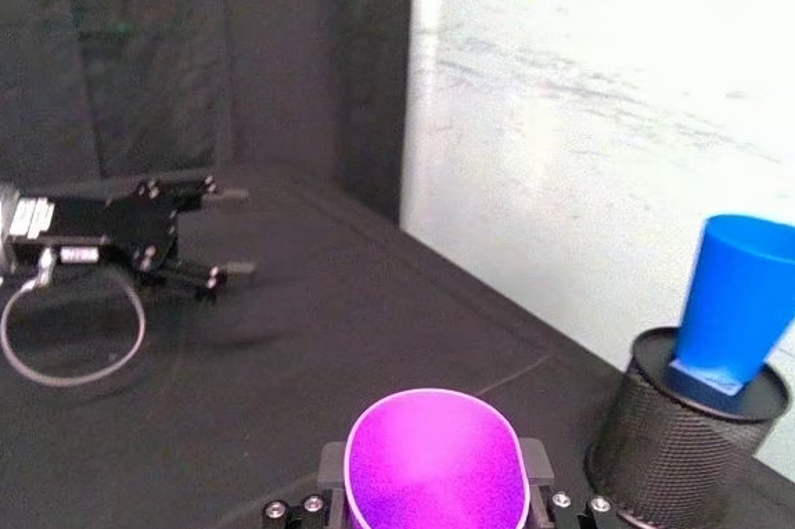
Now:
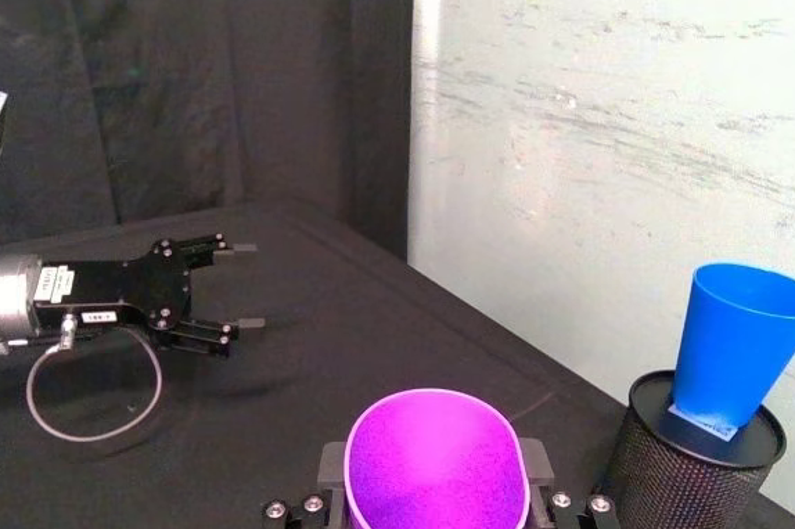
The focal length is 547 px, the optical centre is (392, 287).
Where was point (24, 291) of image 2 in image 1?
out of view
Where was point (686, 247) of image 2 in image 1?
[685, 217]
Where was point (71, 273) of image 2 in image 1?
[50, 207]
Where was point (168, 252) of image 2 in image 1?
[154, 193]
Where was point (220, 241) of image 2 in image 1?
[209, 185]
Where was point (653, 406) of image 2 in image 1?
[655, 360]
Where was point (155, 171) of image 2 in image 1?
[143, 125]
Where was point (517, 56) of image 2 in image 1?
[520, 21]
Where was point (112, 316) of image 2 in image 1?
[93, 254]
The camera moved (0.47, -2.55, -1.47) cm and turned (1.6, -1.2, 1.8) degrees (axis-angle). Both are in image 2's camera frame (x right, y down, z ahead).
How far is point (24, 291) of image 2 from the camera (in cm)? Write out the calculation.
Match in image 1: out of view, so can't triangulate
Depth by eye: about 35.1 cm
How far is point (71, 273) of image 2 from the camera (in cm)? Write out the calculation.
Match in image 1: (50, 207)
Lens distortion: small
Without the rotation = (50, 207) rotated by (-1.6, 1.2, -1.8) degrees = (65, 234)
Shift in y = 234 - 273 = -39 px
Pixels from centre = 234 - 287 = -53 px
Depth = (focal length * move down - pixels from centre * move ahead) / shift = (547 * (-2.55) - (-53) * (-1.47)) / (-39) = (-1394.85 - 77.91) / (-39) = -1472.76 / (-39) = 37.8 cm
